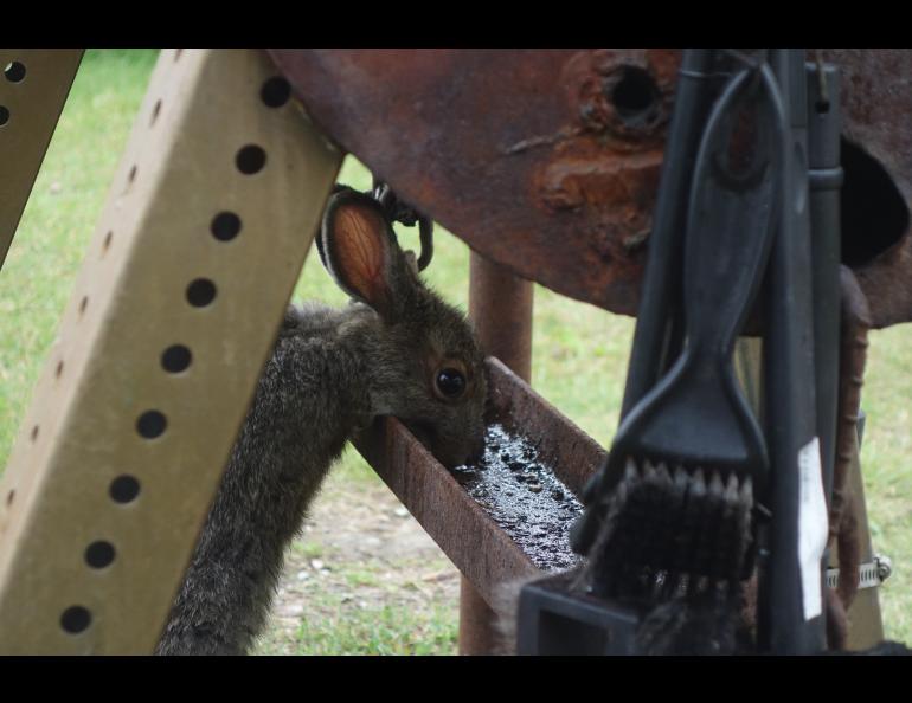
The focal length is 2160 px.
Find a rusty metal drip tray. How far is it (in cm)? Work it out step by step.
Pixel: (495, 485)
Endpoints: (358, 450), (578, 492)
Size in pixels = sqrt((578 - 358)^2 + (492 - 450)^2) = 224 px
True size ≈ 11.5 cm
Distance from the camera = focal length * true size / size in pixels = 2160 * 11.5 / 224 = 110.9 cm
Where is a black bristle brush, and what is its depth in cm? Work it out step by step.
Pixel: (697, 400)
Endpoints: (654, 599), (763, 64)
Size in pixels = sqrt((763 - 654)^2 + (599 - 64)^2) = 546 px
True size ≈ 18.3 cm
Distance from the camera = focal length * true size / size in pixels = 2160 * 18.3 / 546 = 72.4 cm
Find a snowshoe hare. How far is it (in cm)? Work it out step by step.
Pixel: (323, 416)
Endpoints: (181, 653), (416, 270)
Size in pixels = sqrt((416 - 181)^2 + (653 - 270)^2) = 449 px
True size ≈ 25.2 cm
Distance from the camera = focal length * true size / size in pixels = 2160 * 25.2 / 449 = 121.2 cm
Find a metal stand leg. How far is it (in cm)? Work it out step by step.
Pixel: (516, 352)
Endpoints: (474, 653), (502, 266)
Size in pixels = sqrt((502 - 474)^2 + (653 - 266)^2) = 388 px
True size ≈ 23.1 cm
Distance from the camera = focal length * true size / size in pixels = 2160 * 23.1 / 388 = 128.6 cm
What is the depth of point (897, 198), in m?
0.810
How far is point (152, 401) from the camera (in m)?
0.767
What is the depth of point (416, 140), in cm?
77.1
